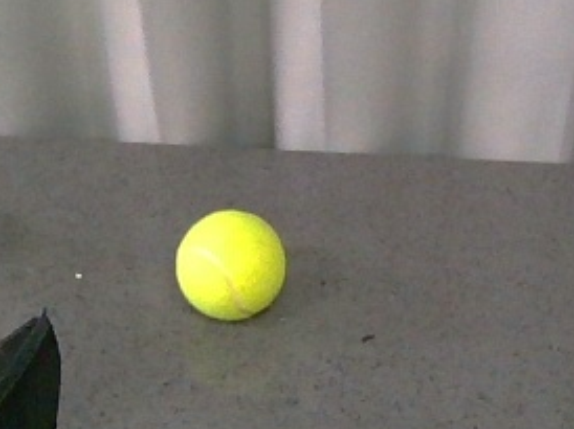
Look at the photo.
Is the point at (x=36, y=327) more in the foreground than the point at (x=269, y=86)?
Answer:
Yes
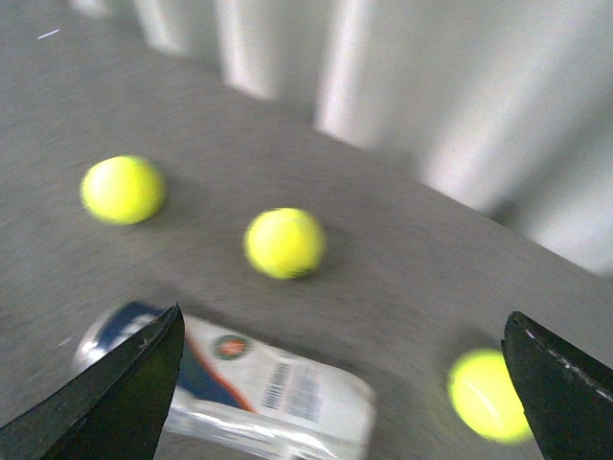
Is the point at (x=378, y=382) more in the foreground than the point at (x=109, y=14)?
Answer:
Yes
